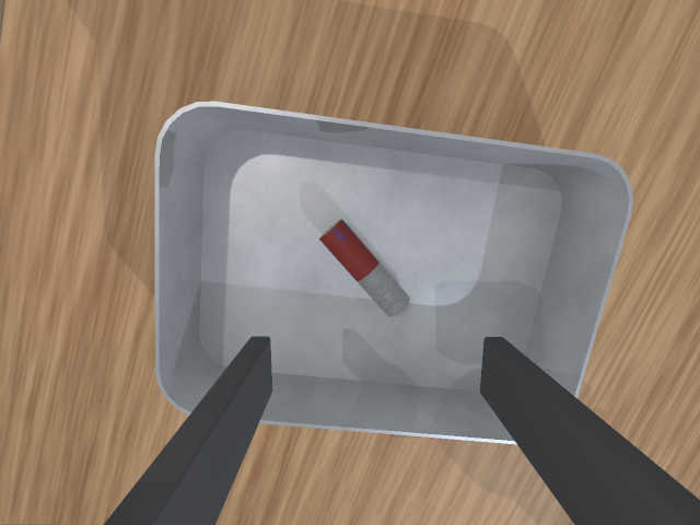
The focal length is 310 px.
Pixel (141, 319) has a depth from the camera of 20.3 centimetres.
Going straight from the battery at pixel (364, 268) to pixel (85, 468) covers 25.3 centimetres.
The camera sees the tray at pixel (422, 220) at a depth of 19.3 centimetres.
